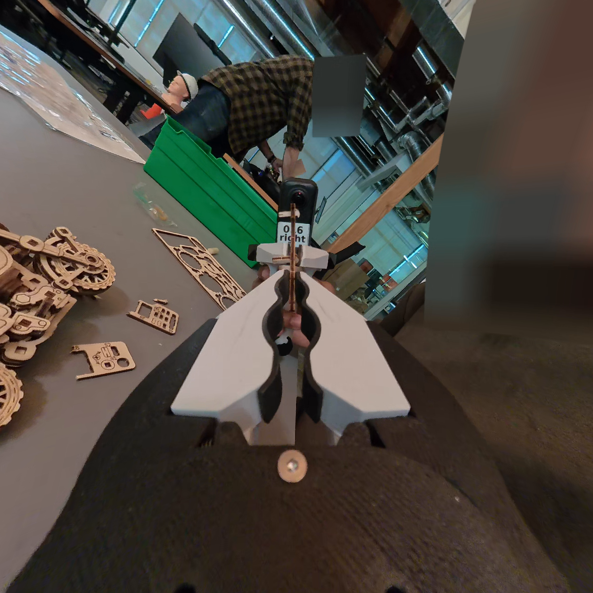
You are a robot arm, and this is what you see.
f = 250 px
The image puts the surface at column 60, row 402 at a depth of 4.8 inches.
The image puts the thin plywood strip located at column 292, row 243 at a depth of 6.0 inches.
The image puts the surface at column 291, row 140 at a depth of 59.7 inches.
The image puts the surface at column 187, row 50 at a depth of 170.7 inches.
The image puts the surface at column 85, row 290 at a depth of 5.8 inches.
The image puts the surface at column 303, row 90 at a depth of 55.0 inches.
